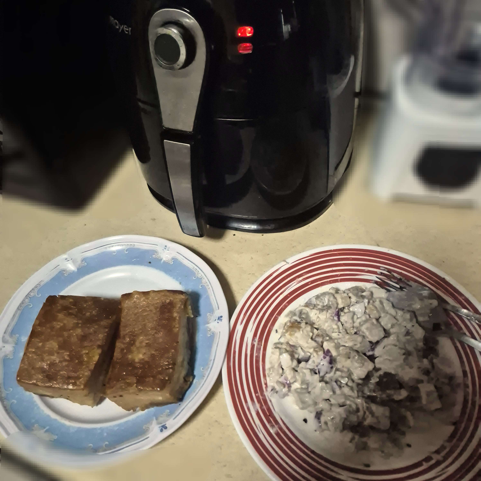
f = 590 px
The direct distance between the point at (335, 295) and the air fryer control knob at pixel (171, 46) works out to 38 centimetres.
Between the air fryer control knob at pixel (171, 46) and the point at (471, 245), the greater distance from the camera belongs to the point at (471, 245).
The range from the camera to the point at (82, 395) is 73 centimetres.
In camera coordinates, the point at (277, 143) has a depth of 75 centimetres.
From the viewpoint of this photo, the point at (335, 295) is 79 centimetres away.
